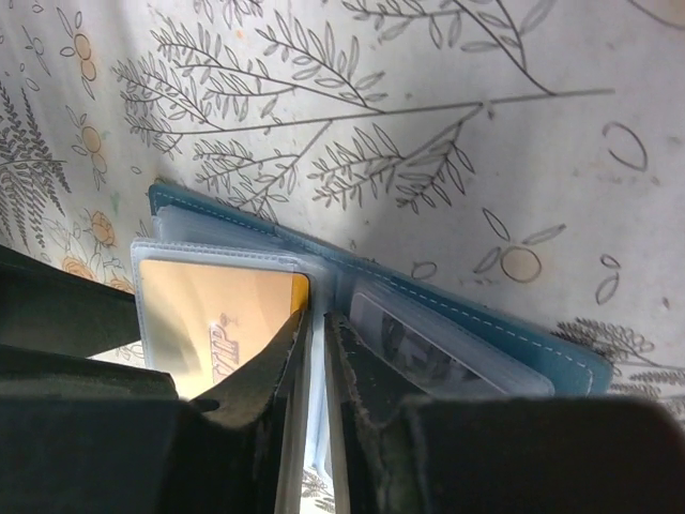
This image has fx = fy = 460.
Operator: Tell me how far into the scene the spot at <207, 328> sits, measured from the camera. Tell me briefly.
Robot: 15.8 centimetres.
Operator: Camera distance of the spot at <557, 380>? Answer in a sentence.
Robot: Its depth is about 11.7 centimetres.
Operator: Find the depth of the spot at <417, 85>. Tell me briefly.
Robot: Looks like 10.9 centimetres.
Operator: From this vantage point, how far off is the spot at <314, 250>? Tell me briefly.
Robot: About 14.6 centimetres.
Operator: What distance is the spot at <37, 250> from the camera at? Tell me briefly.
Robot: Roughly 26.2 centimetres.
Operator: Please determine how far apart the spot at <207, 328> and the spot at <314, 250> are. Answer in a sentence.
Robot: The distance is about 4.8 centimetres.
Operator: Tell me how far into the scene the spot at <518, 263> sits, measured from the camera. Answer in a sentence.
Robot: The camera is 11.3 centimetres from the spot at <518, 263>.
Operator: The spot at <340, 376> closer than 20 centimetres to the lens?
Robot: Yep.
